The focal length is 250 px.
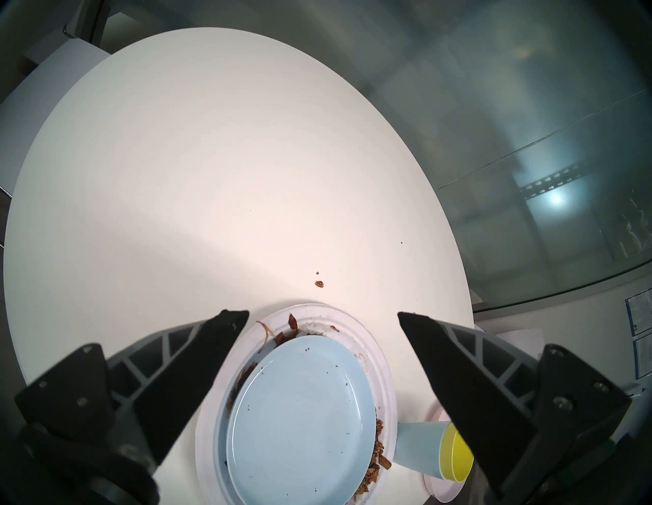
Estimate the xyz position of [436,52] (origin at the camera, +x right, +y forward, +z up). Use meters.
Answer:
(0.308, 0.595, 0.552)

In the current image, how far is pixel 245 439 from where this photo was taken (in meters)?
0.194

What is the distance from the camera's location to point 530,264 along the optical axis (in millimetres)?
1210

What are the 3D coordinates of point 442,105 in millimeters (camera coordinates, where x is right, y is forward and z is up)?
(366, 713, 454)

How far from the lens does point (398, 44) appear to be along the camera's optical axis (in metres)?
0.605

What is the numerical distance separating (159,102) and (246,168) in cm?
12.3

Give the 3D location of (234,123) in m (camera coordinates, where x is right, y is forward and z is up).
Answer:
(-0.117, 0.305, 0.166)

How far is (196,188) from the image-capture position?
24.6 cm

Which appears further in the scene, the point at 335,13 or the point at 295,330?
the point at 335,13

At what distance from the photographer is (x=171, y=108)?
25.0 centimetres

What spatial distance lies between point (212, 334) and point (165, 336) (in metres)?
0.016

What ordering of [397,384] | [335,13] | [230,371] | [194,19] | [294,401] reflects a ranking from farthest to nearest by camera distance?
[194,19] → [335,13] → [397,384] → [294,401] → [230,371]

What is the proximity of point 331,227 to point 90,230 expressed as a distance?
28.4 centimetres

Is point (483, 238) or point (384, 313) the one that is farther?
point (483, 238)

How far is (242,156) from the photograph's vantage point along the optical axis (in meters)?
0.299

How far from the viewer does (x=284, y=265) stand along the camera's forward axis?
290 mm

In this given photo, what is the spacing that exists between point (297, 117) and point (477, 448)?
17.76 inches

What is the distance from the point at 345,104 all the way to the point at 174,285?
0.528 m

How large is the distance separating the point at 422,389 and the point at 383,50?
839 mm

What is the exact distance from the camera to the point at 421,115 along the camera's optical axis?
2.491 ft

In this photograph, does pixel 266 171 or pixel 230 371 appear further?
pixel 266 171

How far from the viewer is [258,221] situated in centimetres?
28.5

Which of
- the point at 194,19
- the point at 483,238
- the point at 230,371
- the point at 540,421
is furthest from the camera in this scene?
the point at 483,238
